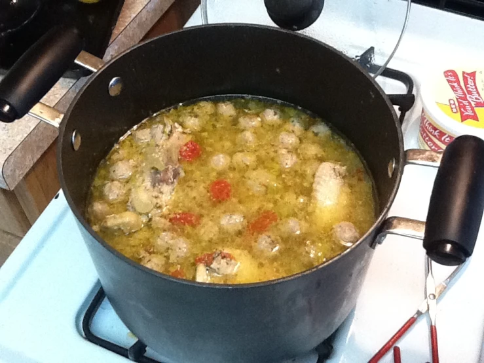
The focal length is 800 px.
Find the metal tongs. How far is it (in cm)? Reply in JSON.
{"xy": [420, 311], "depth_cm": 65.4}
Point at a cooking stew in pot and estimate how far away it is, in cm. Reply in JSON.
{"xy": [230, 192], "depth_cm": 69.3}
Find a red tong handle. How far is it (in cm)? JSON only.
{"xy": [393, 341], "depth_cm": 63.7}
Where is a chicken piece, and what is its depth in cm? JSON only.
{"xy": [328, 183], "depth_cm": 68.7}
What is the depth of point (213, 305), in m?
0.53
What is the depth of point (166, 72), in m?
0.72
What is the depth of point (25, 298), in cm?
67.2
